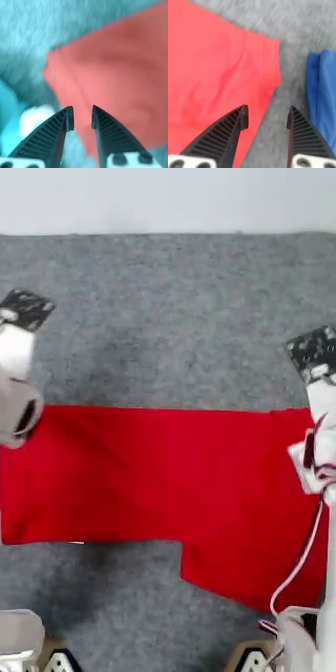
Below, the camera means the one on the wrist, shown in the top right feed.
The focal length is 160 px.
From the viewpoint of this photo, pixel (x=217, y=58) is 20.4 cm away.
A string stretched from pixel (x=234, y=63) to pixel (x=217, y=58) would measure 2.3 cm.
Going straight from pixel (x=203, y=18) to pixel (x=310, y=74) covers 15.7 cm.
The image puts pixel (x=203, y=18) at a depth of 20.0 cm.
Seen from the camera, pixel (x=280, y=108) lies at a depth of 22.0 cm.
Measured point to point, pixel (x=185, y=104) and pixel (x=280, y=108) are 12.5 cm apart.
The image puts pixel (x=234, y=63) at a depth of 20.8 cm.
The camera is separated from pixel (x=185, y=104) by 20.2 cm.
